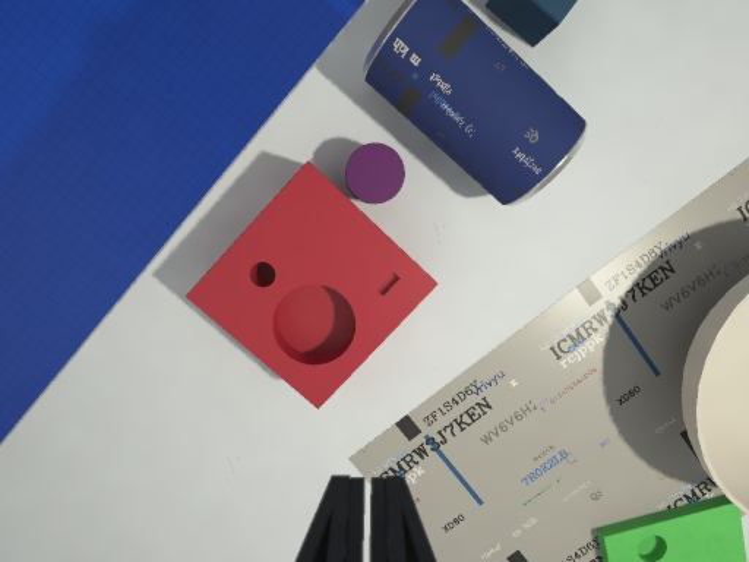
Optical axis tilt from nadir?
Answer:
9°
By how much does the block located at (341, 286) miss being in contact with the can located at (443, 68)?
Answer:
6 cm
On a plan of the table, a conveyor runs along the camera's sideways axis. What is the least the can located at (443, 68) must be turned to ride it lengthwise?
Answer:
40°
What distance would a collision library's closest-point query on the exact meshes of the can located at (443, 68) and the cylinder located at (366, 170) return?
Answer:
2 cm
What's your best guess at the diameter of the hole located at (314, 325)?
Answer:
5 cm
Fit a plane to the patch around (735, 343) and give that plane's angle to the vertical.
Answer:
89°
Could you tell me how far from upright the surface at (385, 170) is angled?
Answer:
90°
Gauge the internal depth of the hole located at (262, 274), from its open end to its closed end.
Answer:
2 cm
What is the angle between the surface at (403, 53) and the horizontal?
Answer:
30°
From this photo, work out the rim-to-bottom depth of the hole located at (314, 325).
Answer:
2 cm
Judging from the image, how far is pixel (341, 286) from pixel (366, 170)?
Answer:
7 cm
